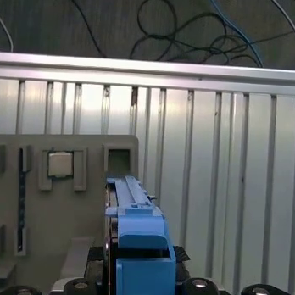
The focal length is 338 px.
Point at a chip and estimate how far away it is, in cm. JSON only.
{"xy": [60, 164], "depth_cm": 45.6}
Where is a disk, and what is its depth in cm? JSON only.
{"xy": [136, 238], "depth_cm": 12.4}
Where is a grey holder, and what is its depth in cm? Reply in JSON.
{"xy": [34, 223], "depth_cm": 46.3}
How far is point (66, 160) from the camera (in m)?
0.46
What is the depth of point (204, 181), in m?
0.48
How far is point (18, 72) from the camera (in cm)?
47.6
